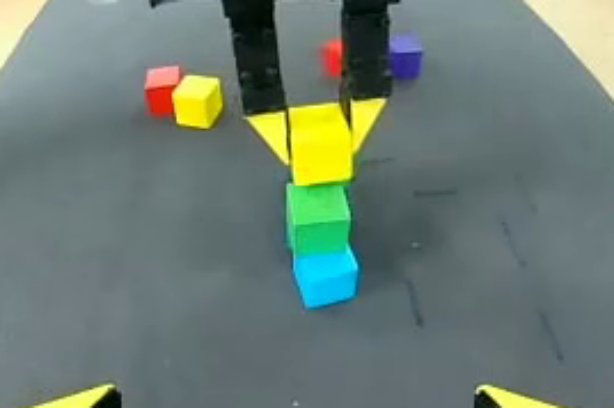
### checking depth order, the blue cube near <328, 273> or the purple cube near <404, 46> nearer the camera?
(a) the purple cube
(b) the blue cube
b

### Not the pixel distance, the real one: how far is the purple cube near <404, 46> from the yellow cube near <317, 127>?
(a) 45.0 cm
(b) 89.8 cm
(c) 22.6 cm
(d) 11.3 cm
c

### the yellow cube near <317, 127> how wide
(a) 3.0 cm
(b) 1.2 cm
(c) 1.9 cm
a

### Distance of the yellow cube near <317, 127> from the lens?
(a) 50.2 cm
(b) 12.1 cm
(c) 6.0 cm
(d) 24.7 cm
d

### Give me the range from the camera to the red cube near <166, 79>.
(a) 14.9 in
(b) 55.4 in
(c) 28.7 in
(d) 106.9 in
a

